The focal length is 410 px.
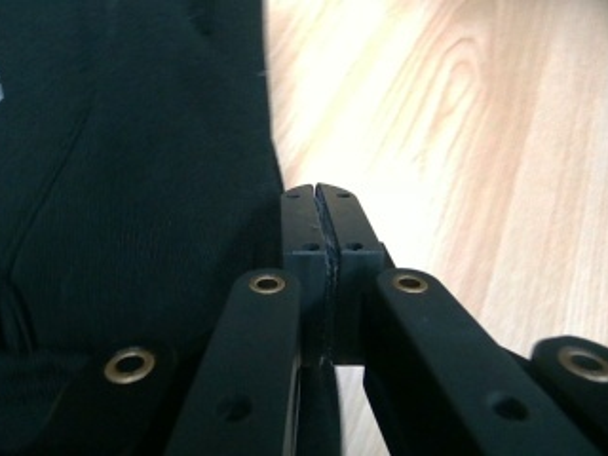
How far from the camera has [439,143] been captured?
0.154 metres

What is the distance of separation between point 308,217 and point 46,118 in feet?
0.227

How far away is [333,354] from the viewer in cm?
8.9

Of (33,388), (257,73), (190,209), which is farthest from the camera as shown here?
(257,73)

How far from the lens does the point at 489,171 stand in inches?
6.17

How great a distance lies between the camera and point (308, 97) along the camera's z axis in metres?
0.143

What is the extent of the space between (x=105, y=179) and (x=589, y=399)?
0.335ft

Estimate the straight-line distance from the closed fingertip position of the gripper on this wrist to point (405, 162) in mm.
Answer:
52

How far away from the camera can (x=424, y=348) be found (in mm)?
60

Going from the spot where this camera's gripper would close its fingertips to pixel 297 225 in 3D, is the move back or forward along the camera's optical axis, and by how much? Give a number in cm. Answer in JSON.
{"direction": "back", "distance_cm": 1.9}

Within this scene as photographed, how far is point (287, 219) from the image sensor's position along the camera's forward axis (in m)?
0.096

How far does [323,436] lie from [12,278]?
77mm

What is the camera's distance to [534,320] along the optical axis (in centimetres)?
14.2

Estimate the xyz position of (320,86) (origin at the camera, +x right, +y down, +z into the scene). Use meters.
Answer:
(0.006, -0.050, 0.146)

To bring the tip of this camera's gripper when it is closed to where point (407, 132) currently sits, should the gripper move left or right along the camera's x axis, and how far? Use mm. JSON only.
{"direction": "right", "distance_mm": 32}

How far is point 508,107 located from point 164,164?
0.140 meters

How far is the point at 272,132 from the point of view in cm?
12.7

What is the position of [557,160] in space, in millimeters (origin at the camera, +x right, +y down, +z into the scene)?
(102, -27, 170)

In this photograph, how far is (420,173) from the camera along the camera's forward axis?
14.7 cm

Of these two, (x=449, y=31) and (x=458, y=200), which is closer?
(x=458, y=200)

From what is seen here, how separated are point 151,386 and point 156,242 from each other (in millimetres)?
49

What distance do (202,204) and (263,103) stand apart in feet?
0.132

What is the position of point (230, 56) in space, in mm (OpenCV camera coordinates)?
(-23, -53, 127)

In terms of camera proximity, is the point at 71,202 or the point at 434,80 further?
the point at 434,80

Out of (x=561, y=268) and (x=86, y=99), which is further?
(x=561, y=268)

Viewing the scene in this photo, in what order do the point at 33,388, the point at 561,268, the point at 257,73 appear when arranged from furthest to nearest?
the point at 561,268 > the point at 257,73 > the point at 33,388

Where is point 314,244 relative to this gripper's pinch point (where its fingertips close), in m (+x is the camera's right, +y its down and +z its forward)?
(-0.003, 0.001, -0.026)
